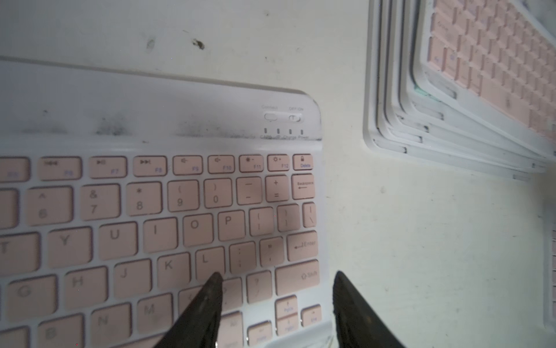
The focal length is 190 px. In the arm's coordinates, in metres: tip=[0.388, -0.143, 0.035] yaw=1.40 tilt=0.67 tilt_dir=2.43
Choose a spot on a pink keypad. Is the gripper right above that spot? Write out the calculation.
Pink keypad: at (180, 210)
Going straight down, the gripper lands at: (267, 270)
Offset right in the image ≈ -0.044 m
Offset up in the image ≈ 0.032 m
Image right, in the arm's axes = (cos(yaw), sin(yaw)) = (cos(1.40), sin(1.40)) = (0.170, 0.985)
Image up, in the arm's axes = (-sin(yaw), cos(yaw)) = (-0.985, 0.170)
Move = offset right × image right + offset up × image up = -0.044 × (0.170, 0.985) + 0.032 × (-0.985, 0.170) = (-0.039, -0.038) m
New position = tip + move = (0.388, -0.143) + (-0.039, -0.038) = (0.349, -0.181) m
Distance to move = √((-0.039)² + (-0.038)²) = 0.054 m
Lined up (within 0.02 m)? 0.054 ≥ 0.02, so no
